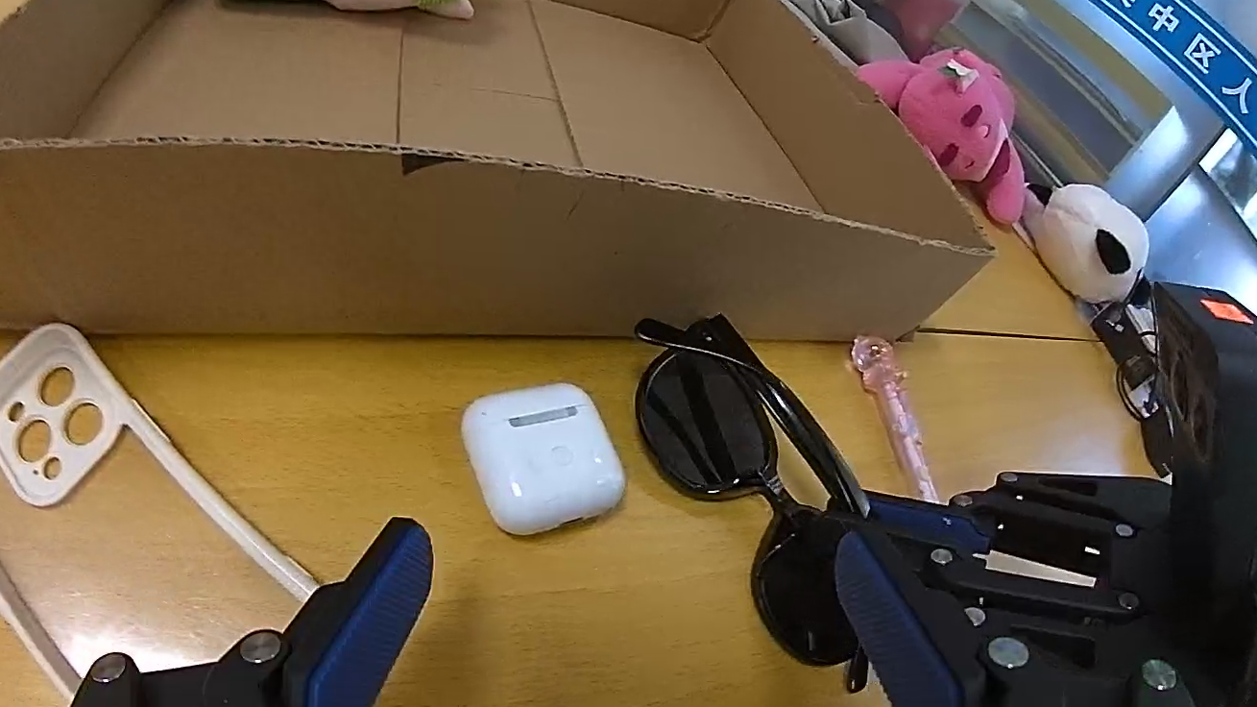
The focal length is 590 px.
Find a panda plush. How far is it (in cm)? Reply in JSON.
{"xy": [1089, 241], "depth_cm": 48.0}
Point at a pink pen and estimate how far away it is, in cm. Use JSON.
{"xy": [876, 362], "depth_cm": 26.5}
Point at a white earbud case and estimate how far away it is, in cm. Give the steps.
Pixel: (544, 462)
Endpoints: (523, 389), (563, 523)
Size in the image = sqrt((563 - 523)^2 + (523 - 389)^2) = 140 px
True size ≈ 4.0 cm
Depth = focal length * true size / size in the image = 590 * 4.0 / 140 = 16.9 cm
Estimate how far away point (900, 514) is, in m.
0.18
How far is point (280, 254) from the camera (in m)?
0.13
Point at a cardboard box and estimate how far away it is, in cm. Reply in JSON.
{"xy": [636, 137], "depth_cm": 31.2}
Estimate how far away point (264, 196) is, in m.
0.11
